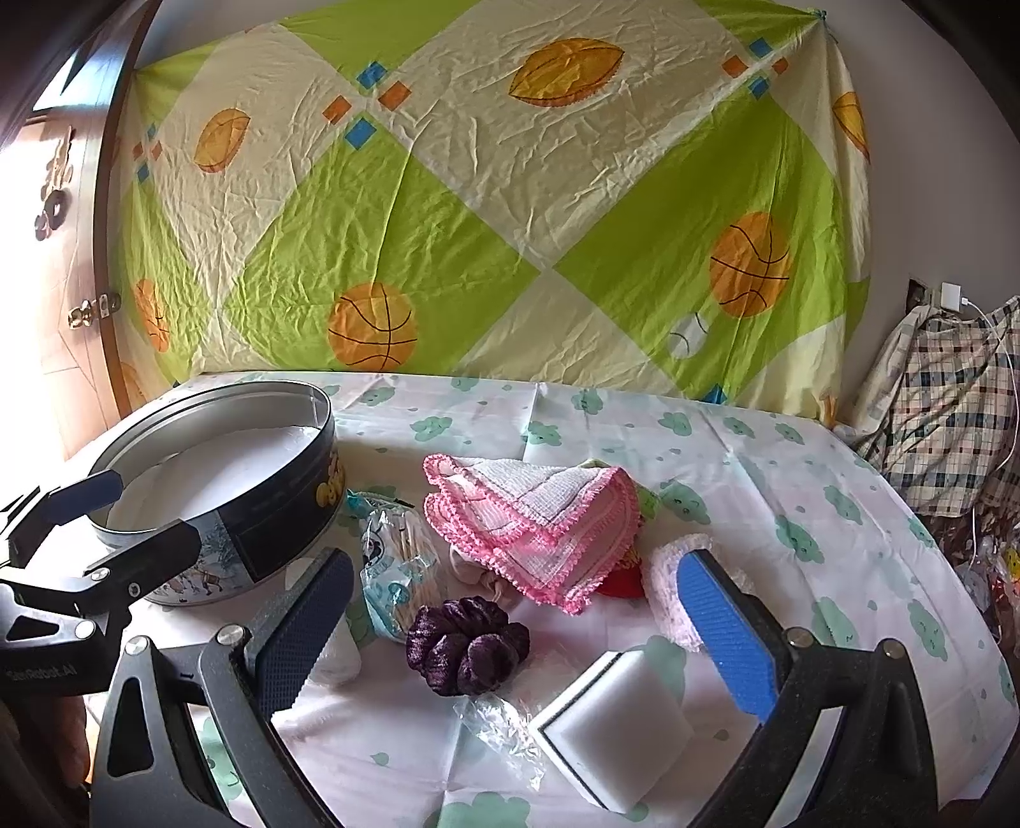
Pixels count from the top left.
**Which is physically smaller: the pink fluffy cloth seen at (554,530), or the purple scrunchie?**
purple scrunchie

**quick one: in the image, would the pink fluffy cloth seen at (554,530) go down or up to get to the white sponge block seen at (614,731)?**
down

**In comparison to the white sponge block seen at (614,731), how is the pink fluffy cloth seen at (554,530) placed relative to the camera: farther or closer?**
farther

**With respect to the purple scrunchie seen at (465,645), what is the relative position of the pink fluffy cloth seen at (554,530) along the camera's left/right, up/down and forward/back axes? Give it in inches. Round it.**
right: 2, up: 2, forward: 1

